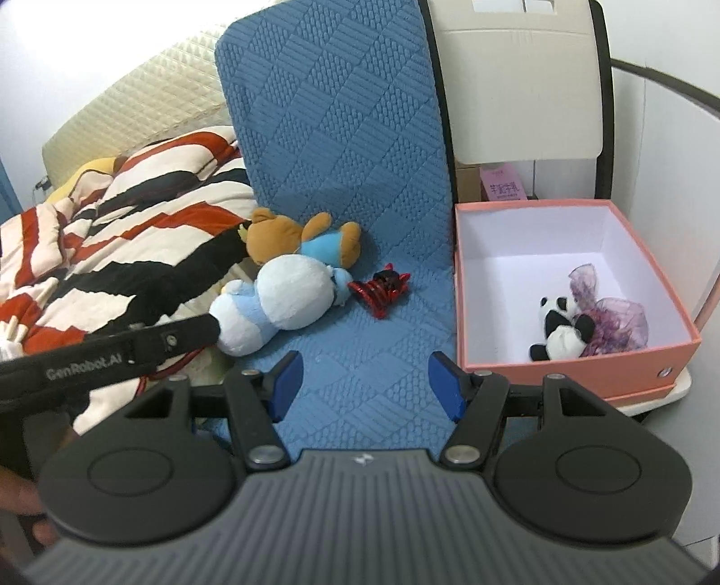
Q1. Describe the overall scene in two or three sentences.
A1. A gripper is held over a blue quilted surface with several soft toys and a shiny red item on it. An open pink box on the right holds a black-and-white plush and a sheer purple pouch. A striped blanket in white, black and rust red is bunched up on the left.

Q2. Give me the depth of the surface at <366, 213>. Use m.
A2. 0.560 m

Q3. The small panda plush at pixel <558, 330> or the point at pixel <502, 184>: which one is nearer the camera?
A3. the small panda plush

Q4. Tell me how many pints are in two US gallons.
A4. There are 16 US pints in two US gallons.

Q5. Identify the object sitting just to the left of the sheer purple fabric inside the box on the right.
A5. It is a small black-and-white panda plush.

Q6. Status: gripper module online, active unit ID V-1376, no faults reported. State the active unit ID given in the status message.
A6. Unit ID V-1376

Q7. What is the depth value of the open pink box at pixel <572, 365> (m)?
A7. 0.280 m

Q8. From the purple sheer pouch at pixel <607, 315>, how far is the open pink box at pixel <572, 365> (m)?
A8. 0.161 m

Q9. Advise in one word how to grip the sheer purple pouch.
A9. Gently

